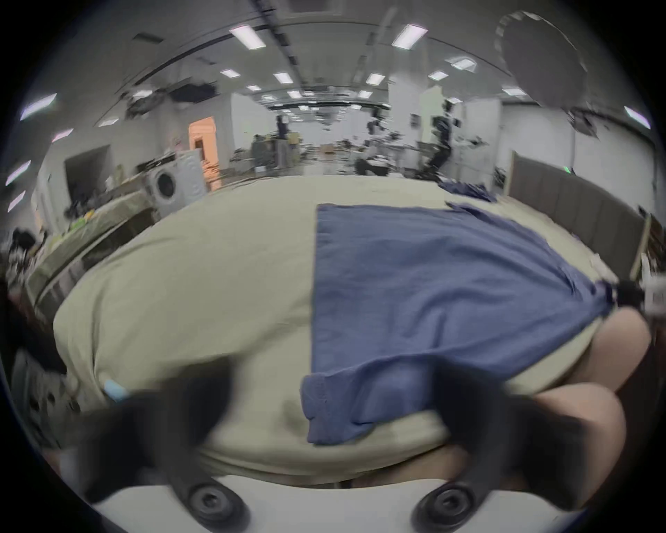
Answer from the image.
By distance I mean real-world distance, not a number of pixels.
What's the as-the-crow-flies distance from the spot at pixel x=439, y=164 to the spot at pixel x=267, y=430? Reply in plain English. Approximately 3195 millimetres.
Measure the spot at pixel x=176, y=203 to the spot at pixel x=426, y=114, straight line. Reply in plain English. Roughly 5017 millimetres.
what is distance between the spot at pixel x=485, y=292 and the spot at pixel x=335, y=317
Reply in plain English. About 191 millimetres, straight-line.
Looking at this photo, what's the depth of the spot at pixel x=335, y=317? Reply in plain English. It's 181 millimetres away.
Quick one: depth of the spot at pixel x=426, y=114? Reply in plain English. That's 3204 millimetres.
